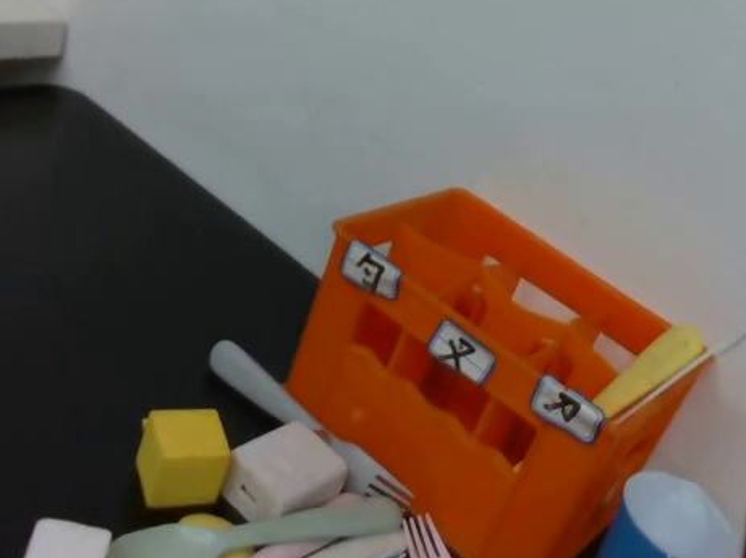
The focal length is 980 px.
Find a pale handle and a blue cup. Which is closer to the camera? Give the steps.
Pale handle: pixel (235, 367), depth ≈ 59.2 cm
Blue cup: pixel (670, 539), depth ≈ 45.5 cm
Compare the depths: 45.5 < 59.2
Closer to the camera: blue cup
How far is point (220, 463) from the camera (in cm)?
51.1
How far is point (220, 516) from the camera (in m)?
0.52
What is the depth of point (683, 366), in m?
0.56
